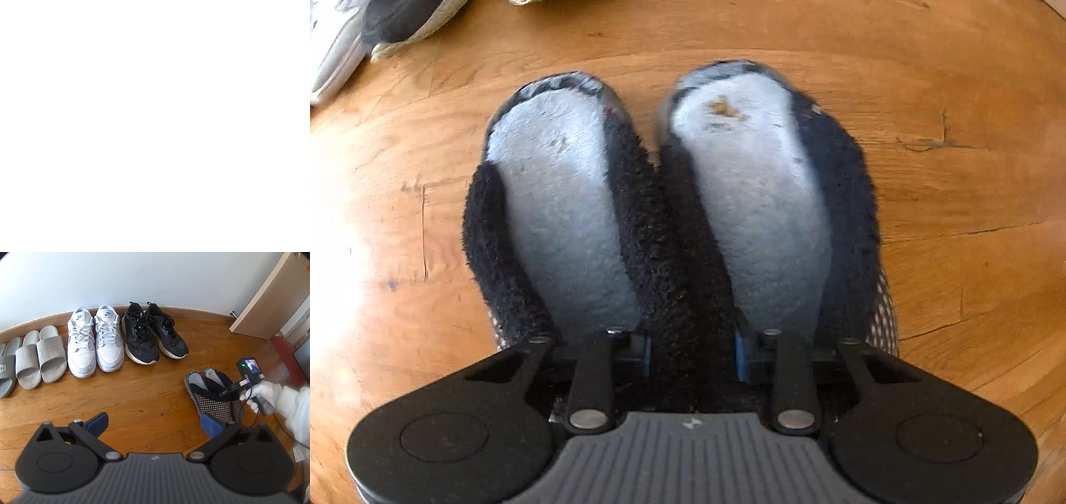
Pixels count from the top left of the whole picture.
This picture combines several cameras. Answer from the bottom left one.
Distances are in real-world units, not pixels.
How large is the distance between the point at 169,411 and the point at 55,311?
0.536 m

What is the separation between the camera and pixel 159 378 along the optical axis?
0.451m

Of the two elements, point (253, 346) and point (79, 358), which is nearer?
point (79, 358)

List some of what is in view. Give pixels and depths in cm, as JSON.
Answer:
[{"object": "white wall", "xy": [135, 277], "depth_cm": 41.6}]

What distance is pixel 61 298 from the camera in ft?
1.156

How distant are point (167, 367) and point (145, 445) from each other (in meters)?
0.266

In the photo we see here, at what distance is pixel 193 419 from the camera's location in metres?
0.413

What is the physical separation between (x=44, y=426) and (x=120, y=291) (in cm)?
51.8

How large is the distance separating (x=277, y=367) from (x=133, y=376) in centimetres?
118.3

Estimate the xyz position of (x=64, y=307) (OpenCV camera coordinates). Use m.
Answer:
(-0.338, -0.254, 0.389)

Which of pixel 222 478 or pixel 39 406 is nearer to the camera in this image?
pixel 222 478

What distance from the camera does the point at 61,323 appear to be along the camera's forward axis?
0.427 meters

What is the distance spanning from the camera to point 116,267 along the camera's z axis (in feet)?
1.152

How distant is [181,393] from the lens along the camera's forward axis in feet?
1.468

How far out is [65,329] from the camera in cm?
43.3

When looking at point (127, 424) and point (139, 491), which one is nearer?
point (139, 491)

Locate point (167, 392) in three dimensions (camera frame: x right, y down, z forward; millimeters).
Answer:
(33, 47, 435)

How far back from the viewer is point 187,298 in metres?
0.590
